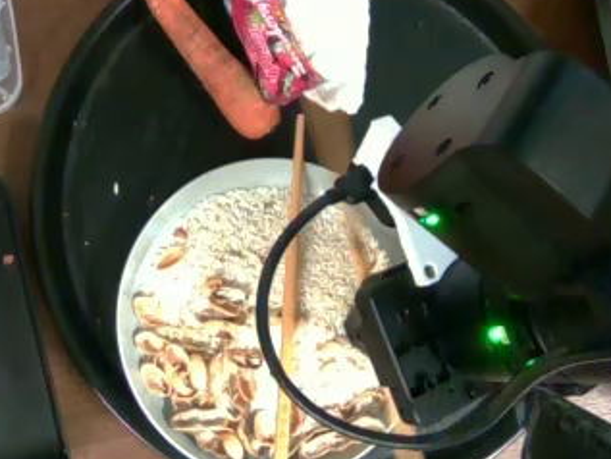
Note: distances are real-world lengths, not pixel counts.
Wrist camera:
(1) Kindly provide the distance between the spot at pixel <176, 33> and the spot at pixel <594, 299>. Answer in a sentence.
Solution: The vector from the spot at pixel <176, 33> to the spot at pixel <594, 299> has a length of 27.1 cm.
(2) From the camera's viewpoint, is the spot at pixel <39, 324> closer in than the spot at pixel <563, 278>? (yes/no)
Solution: no
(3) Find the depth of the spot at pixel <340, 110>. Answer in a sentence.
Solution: The depth of the spot at pixel <340, 110> is 40.8 cm.
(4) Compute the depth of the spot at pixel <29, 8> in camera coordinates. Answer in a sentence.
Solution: The z-distance from the camera to the spot at pixel <29, 8> is 37.1 cm.
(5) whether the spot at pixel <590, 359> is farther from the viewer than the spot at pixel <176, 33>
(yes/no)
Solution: no
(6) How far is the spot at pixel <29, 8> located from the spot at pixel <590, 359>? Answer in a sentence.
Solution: The spot at pixel <590, 359> lies at a distance from the spot at pixel <29, 8> of about 35.7 cm.
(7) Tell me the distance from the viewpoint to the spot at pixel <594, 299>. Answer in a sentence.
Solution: The distance between the camera and the spot at pixel <594, 299> comes out to 19.5 cm.
